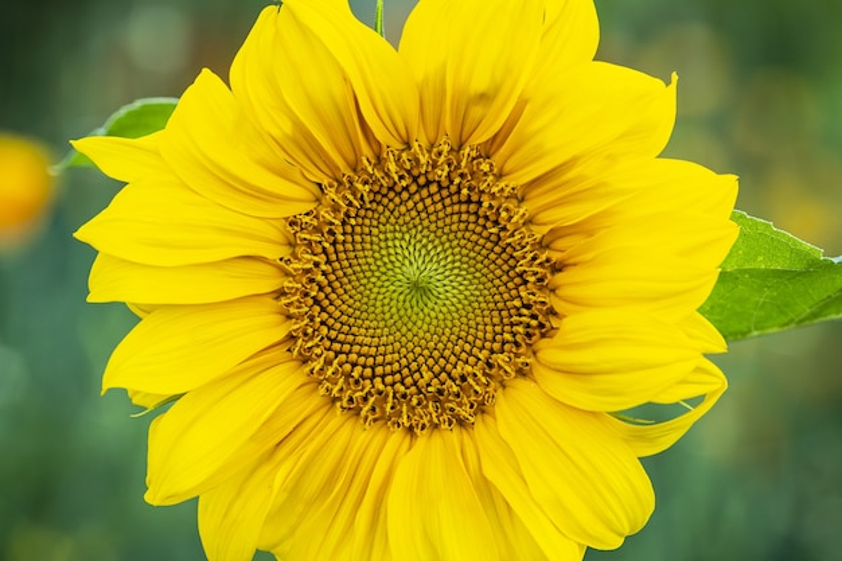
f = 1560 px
The width across the yellow petal near (179, 228) works out to 2 centimeters.
The width across the flower disc florets works out to 7 centimeters.
The camera is separated from the flower disc florets by 39 centimeters.
